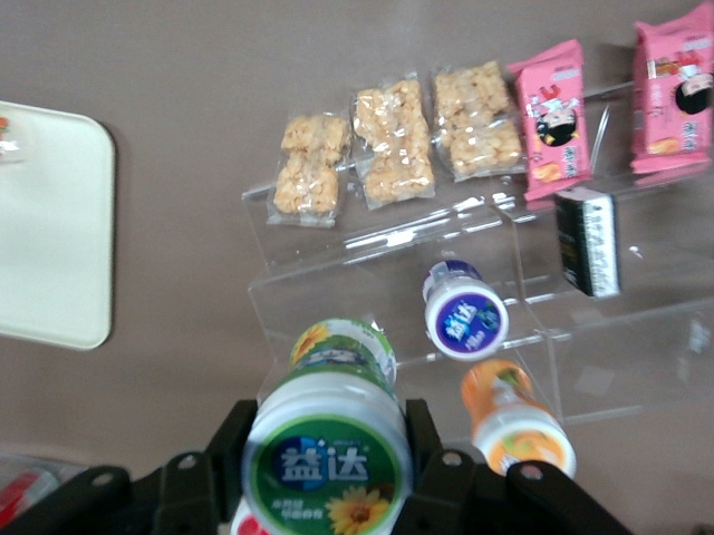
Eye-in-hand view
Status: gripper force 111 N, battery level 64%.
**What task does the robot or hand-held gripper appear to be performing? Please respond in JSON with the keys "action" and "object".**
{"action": "grasping or moving", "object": "white container with a green label"}

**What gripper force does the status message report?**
111 N

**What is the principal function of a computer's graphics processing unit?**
A graphics processing unit principally performs the parallel calculations needed to render images and video.

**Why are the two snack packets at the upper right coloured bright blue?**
The two snack packets at the upper right are pink, not blue.

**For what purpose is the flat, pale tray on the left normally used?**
A tray of this kind is normally used for holding or carrying small items.

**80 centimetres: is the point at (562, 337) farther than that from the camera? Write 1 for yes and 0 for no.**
0

